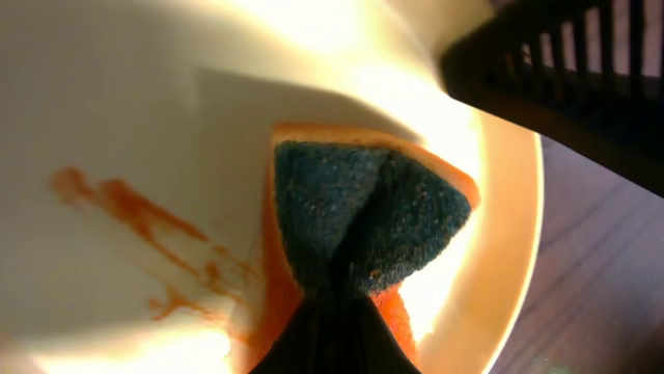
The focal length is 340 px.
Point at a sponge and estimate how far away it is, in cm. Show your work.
Pixel: (377, 202)
Edge pixels: (276, 211), (463, 224)
Apparent span = √((463 − 276)² + (224 − 211)²) = 187 px
Real span ≈ 4.6 cm
Depth = focal length × real span ÷ apparent span = 340 × 4.6 ÷ 187 = 8.4 cm
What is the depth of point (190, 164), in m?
0.094
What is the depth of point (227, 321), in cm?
10.4
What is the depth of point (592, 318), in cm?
19.6
